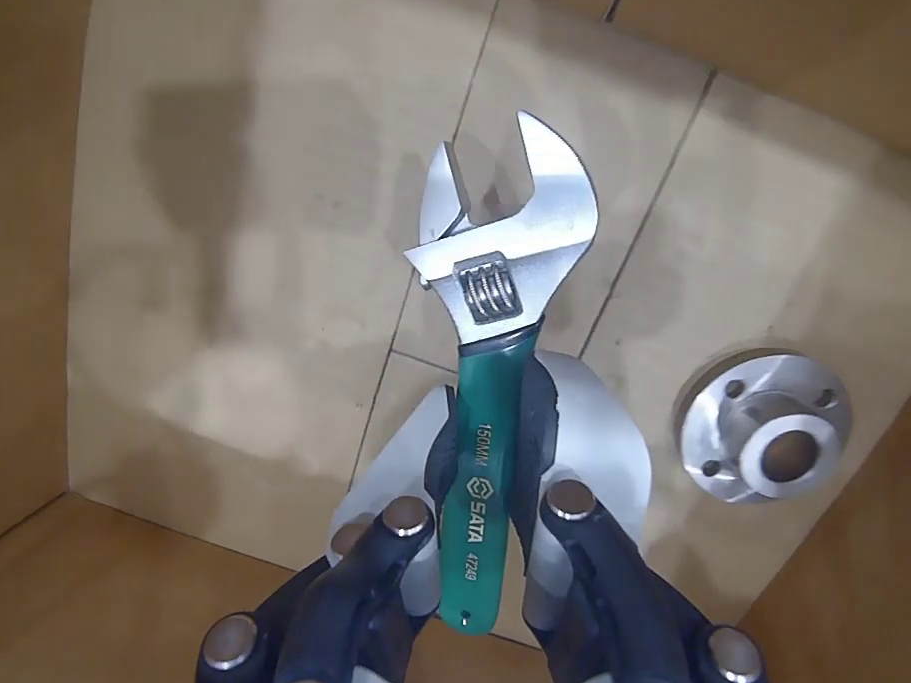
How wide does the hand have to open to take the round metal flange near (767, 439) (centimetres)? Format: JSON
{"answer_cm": 5.9}

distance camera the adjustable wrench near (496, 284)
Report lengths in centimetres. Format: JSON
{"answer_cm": 11.3}

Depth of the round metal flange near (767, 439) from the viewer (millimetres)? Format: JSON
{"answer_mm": 150}

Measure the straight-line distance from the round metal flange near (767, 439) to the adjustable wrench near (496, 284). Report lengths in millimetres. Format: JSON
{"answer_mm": 103}

